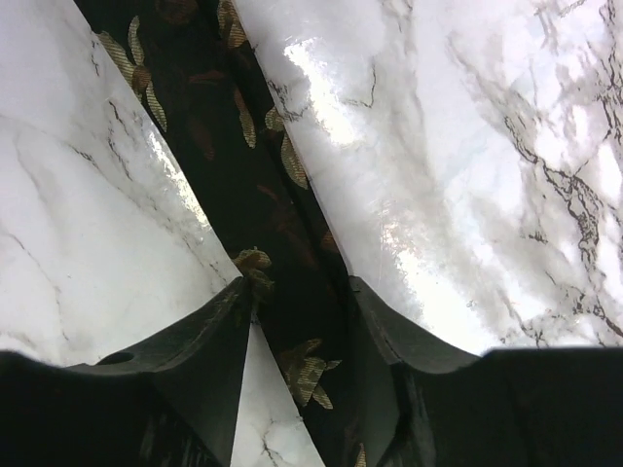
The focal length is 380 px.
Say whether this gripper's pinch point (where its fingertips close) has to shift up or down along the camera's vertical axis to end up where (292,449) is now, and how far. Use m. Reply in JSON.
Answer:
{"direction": "down", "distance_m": 0.074}

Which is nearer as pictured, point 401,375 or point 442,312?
point 401,375

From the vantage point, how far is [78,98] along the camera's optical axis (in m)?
0.143

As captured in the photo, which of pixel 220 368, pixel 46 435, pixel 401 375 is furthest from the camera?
pixel 220 368

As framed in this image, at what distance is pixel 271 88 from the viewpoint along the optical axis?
0.464 ft

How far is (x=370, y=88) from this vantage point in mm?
141

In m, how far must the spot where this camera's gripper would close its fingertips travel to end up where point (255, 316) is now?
0.022

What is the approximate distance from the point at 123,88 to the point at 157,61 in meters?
0.018

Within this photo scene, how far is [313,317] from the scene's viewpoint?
0.149 m

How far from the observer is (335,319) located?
149mm

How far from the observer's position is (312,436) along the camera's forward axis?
159 mm

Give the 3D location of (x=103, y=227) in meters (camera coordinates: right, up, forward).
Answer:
(-0.084, 0.003, 0.151)

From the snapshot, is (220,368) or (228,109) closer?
(220,368)

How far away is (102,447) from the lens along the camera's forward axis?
0.053 metres

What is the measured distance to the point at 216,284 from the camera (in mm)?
154

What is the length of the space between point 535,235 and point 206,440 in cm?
13.6

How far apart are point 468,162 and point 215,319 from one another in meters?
0.108

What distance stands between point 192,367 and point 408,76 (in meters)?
0.122

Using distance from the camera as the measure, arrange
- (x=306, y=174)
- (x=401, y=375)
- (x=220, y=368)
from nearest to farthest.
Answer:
(x=401, y=375)
(x=220, y=368)
(x=306, y=174)

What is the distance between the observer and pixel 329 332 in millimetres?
149

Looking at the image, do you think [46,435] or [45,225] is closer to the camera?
[46,435]

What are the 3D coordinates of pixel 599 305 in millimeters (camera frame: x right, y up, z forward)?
(116, -28, 154)

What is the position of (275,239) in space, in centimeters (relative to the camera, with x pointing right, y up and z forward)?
(-1.4, -0.2, 14.5)

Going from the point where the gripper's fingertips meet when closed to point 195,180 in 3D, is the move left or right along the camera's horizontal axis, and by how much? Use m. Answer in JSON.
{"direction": "left", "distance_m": 0.039}

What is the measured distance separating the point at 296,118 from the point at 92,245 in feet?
0.313

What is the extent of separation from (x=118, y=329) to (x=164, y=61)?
107 mm

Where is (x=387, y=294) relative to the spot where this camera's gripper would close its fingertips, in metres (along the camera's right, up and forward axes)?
(0.036, -0.004, 0.005)
